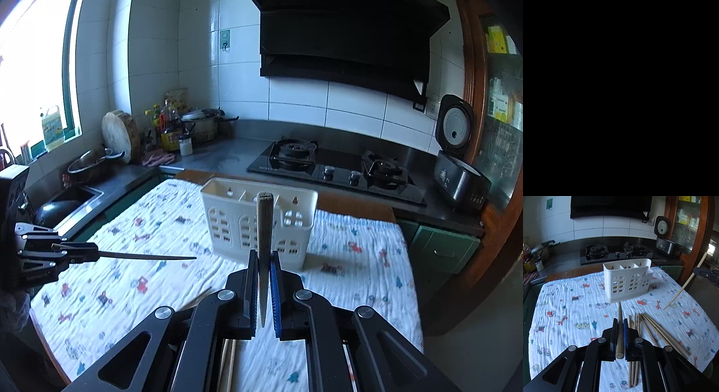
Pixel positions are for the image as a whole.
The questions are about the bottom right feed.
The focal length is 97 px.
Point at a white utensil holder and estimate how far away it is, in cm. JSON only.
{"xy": [627, 280], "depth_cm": 32.5}
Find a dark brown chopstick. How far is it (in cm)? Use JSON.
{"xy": [620, 321], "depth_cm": 12.4}
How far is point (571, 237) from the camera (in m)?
0.814
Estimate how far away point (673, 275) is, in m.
0.976
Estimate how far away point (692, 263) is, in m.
0.852
